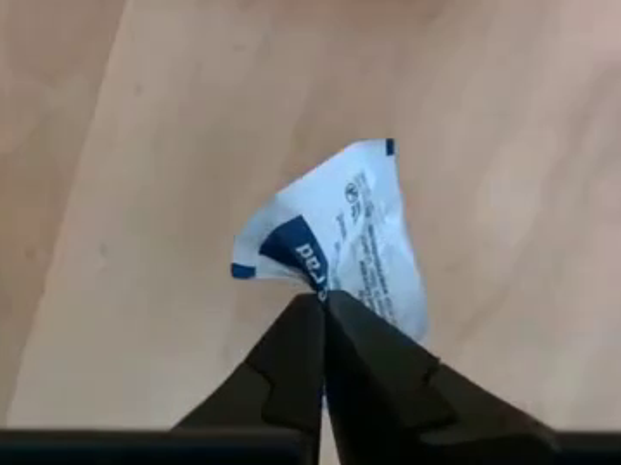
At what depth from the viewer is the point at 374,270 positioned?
0.129m

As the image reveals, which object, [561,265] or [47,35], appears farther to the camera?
[561,265]

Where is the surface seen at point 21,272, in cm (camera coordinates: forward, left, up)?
(12.9, 7.0, -1.0)

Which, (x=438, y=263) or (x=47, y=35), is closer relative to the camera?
(x=47, y=35)

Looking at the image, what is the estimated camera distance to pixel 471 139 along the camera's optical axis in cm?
13.7

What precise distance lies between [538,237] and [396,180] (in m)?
0.040

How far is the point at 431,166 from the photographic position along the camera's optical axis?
0.137 metres

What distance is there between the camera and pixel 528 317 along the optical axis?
147 mm

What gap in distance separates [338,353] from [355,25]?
0.080 metres

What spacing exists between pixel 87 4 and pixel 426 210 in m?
0.093

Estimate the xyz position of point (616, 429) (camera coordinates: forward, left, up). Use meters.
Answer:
(0.159, -0.083, -0.053)

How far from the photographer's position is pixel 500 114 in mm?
137

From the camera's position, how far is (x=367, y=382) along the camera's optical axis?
0.073 m

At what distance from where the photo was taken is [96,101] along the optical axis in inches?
4.90

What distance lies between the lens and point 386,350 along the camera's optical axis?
0.079m

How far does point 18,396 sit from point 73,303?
29 millimetres

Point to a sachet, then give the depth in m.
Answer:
[352,241], 0.126 m
